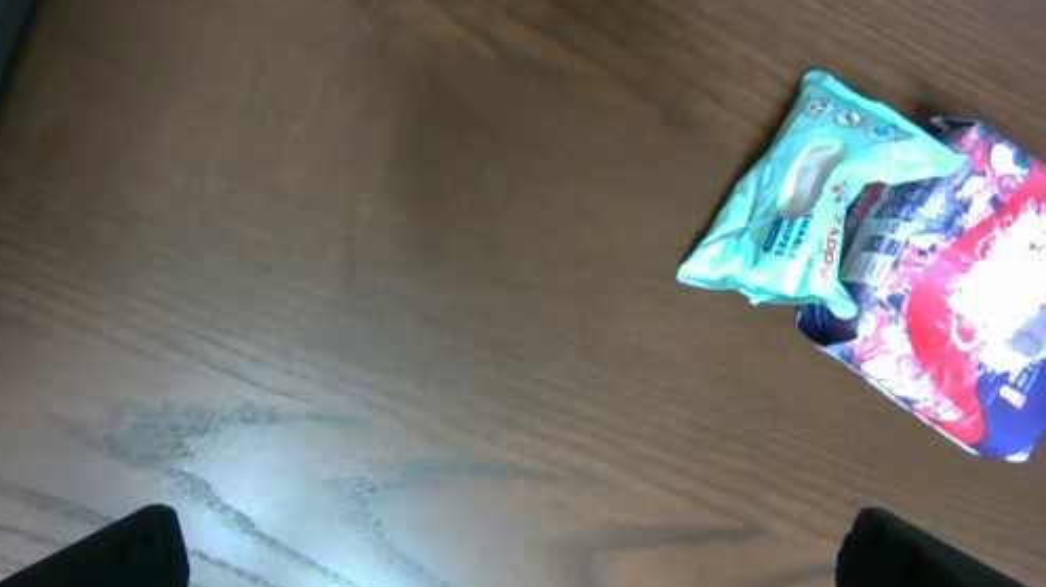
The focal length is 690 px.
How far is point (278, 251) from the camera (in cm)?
31.0
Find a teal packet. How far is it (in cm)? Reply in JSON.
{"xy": [847, 146], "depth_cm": 30.7}
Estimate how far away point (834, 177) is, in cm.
30.2
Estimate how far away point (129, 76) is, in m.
0.30
